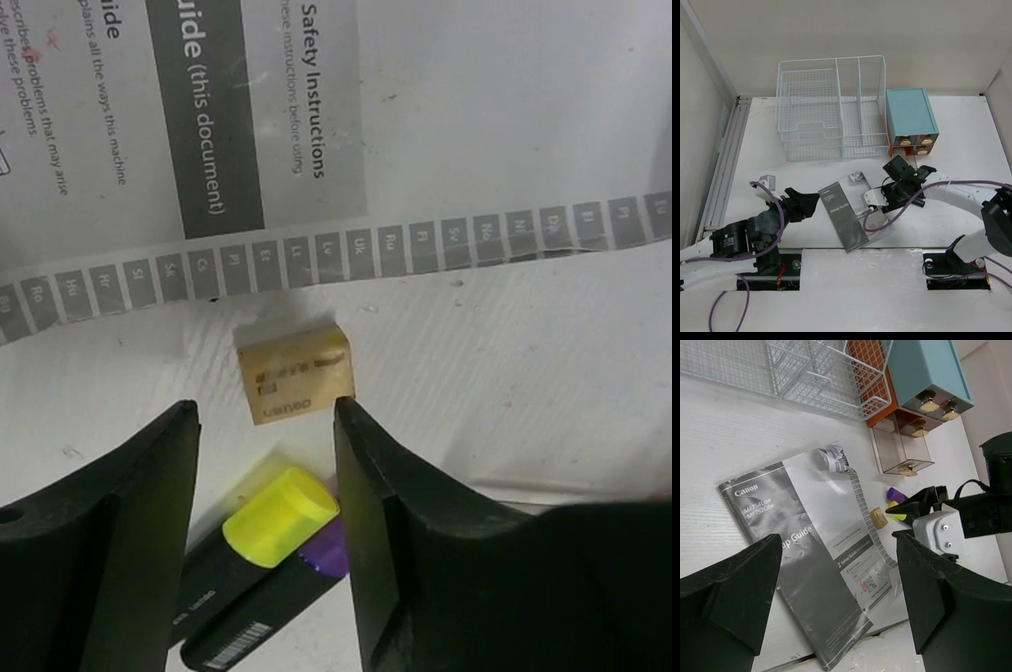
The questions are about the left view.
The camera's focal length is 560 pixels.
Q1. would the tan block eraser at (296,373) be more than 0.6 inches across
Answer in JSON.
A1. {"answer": true}

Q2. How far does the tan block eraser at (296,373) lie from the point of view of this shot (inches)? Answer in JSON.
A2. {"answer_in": 6.4}

